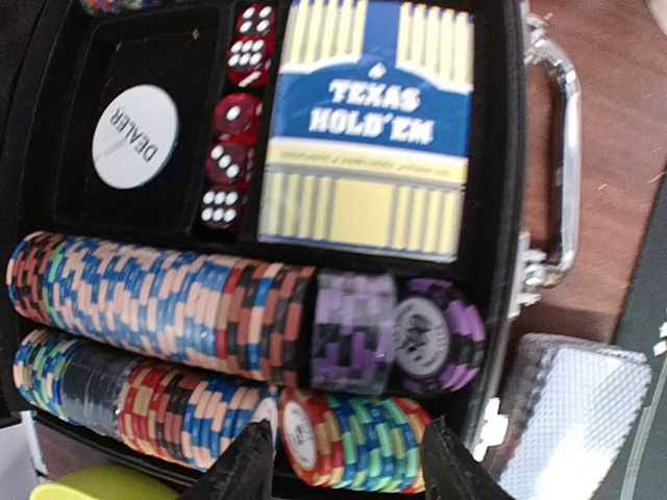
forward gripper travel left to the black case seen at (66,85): 2.7 in
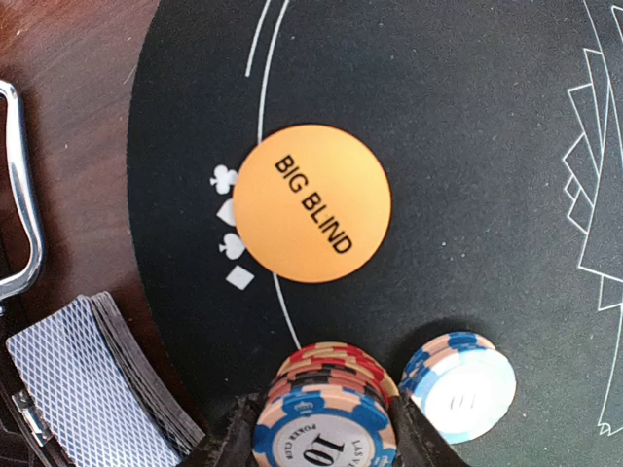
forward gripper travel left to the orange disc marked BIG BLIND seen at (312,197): 1.2 in
